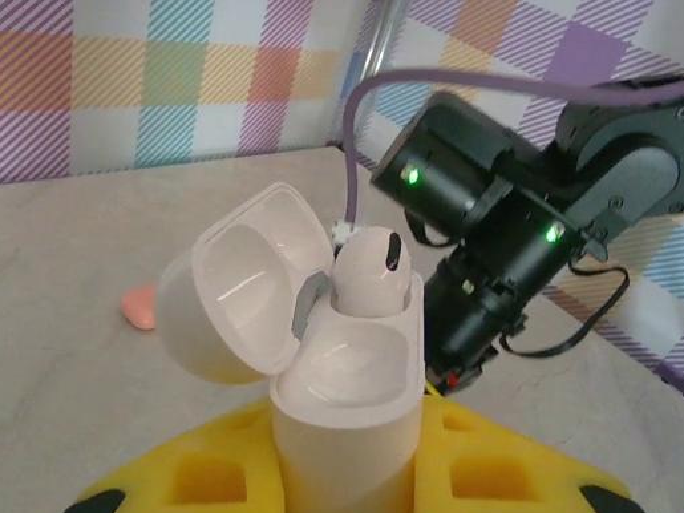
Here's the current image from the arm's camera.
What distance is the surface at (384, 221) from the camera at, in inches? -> Depth: 31.1 in.
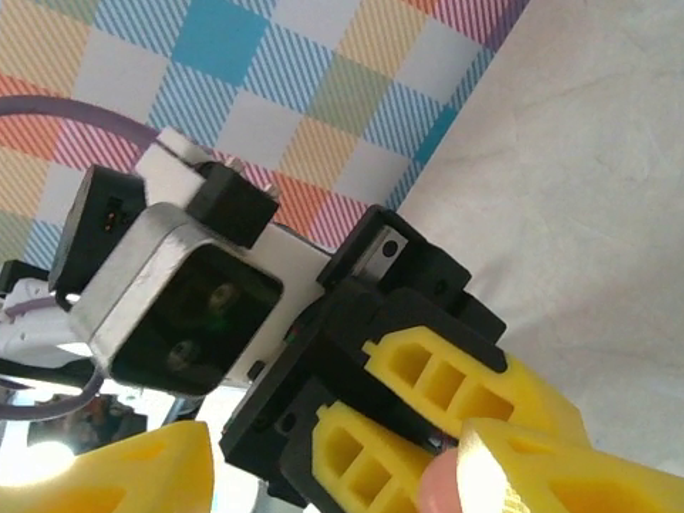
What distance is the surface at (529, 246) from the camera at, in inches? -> Depth: 21.1 in.
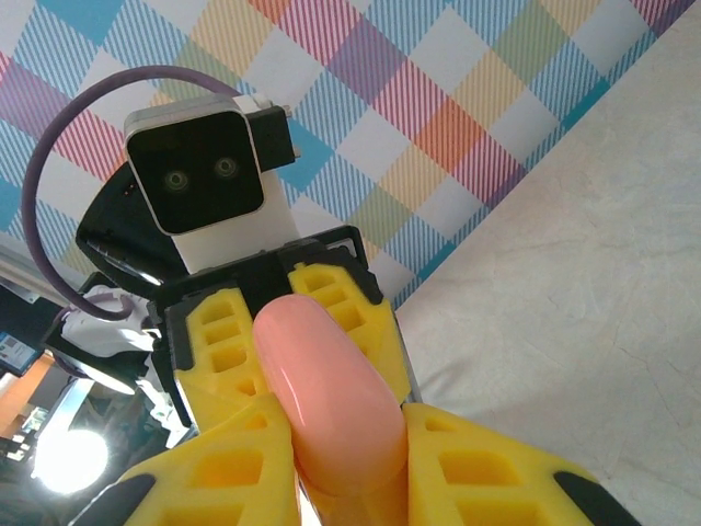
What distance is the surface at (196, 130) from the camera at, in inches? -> Depth: 5.7 in.
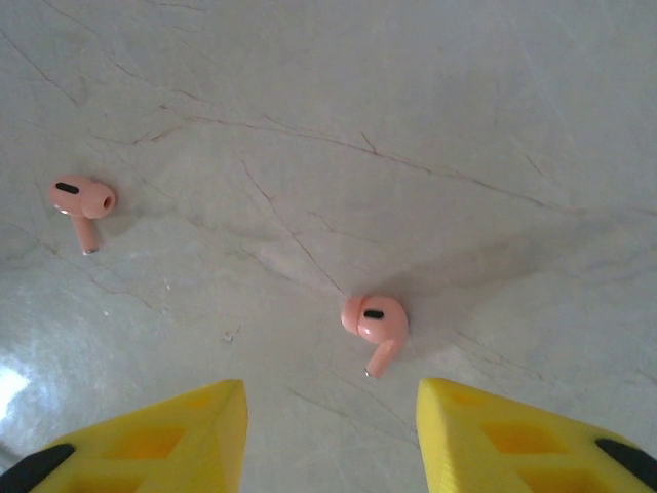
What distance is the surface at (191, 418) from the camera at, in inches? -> Depth: 2.8 in.
